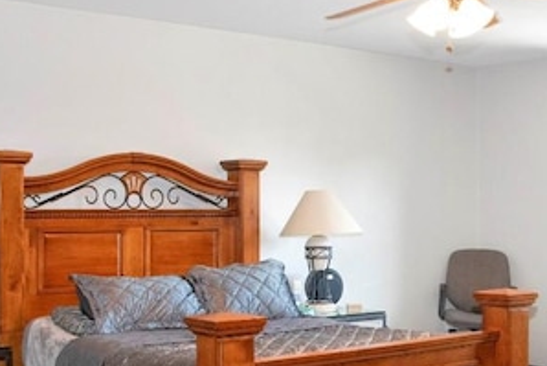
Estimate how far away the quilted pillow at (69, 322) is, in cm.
494.5
